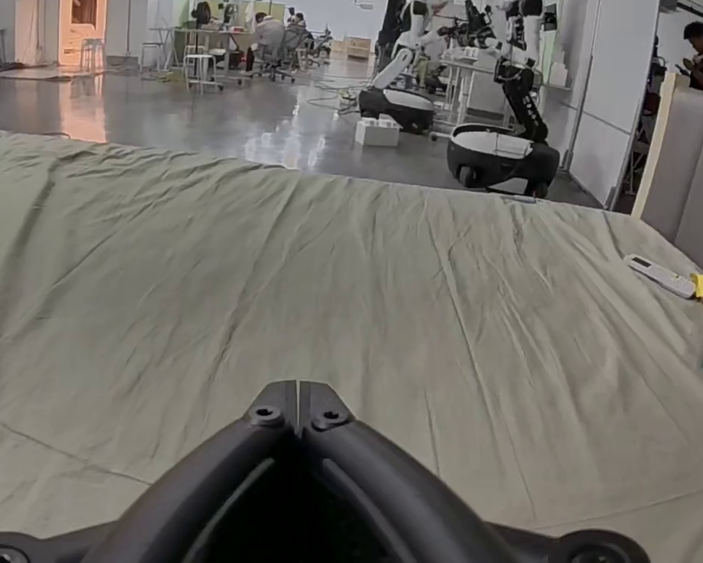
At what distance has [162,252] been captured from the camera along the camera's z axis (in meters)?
0.537

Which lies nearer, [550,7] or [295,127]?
[550,7]

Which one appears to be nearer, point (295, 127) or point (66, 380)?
point (66, 380)

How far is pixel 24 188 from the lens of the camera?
2.021ft

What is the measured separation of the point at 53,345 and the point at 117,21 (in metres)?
7.319

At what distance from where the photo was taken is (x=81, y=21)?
540.0cm

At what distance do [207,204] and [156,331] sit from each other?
1.121ft

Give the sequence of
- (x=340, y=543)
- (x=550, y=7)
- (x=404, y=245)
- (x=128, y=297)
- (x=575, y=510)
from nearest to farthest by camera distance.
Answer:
(x=340, y=543) < (x=575, y=510) < (x=128, y=297) < (x=404, y=245) < (x=550, y=7)

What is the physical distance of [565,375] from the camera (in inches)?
17.66

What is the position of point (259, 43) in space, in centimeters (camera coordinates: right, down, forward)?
(-132.2, -348.1, 559.3)

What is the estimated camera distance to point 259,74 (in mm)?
5833

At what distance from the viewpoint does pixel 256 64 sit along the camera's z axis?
5811 millimetres

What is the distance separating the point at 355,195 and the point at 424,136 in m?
3.210

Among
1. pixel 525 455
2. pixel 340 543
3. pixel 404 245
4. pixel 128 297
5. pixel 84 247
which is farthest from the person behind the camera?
pixel 404 245

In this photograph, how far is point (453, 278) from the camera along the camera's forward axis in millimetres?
605

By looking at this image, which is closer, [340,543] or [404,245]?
[340,543]

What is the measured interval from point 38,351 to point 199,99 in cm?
460.1

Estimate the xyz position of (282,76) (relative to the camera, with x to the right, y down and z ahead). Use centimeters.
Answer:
(-101.0, -304.5, 591.3)

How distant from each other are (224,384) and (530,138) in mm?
2677

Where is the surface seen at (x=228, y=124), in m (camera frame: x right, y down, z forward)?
(-1.048, -1.327, 3.429)

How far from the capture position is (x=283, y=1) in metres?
5.839

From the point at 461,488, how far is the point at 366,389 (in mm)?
127

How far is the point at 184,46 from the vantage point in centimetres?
557.7
